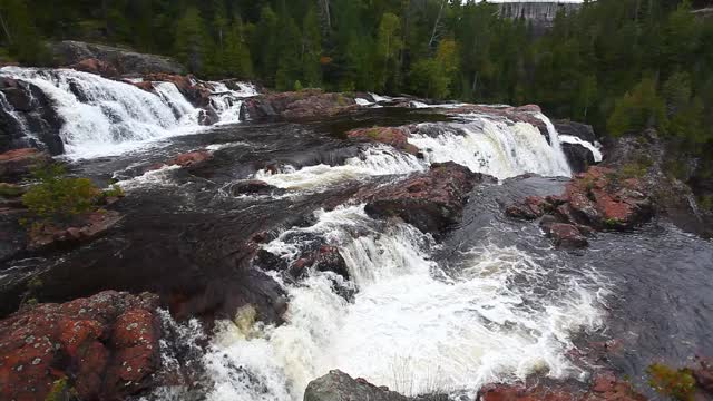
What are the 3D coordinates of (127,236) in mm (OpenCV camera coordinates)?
(-7529, 1191, 13508)

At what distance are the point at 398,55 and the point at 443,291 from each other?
143 ft

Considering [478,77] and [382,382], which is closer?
[382,382]

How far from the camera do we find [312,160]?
2123 cm

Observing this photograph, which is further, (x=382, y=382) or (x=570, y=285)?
(x=570, y=285)

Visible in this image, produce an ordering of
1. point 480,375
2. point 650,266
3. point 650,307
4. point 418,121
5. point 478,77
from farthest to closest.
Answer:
point 478,77 → point 418,121 → point 650,266 → point 650,307 → point 480,375

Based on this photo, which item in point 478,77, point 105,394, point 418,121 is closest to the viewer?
point 105,394

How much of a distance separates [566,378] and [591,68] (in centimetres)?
5244

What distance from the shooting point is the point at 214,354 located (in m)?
9.15

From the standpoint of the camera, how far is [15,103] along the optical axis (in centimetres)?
2134

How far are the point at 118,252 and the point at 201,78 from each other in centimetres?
3339

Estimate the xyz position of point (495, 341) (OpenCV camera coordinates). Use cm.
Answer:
(357, 362, 1056)

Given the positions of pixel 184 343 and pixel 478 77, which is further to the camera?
pixel 478 77

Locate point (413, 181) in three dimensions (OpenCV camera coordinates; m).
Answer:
(2.49, -0.85, 17.81)

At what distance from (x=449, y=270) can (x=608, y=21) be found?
56238 millimetres

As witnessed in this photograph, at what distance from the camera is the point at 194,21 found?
137 feet

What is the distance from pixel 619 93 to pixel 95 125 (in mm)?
52082

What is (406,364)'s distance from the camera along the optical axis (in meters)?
9.88

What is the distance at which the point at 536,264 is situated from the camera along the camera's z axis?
14273mm

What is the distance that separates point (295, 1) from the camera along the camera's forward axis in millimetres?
55031

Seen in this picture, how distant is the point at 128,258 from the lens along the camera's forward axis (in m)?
12.3

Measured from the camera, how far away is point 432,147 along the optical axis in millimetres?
24172

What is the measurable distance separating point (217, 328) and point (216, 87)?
106ft
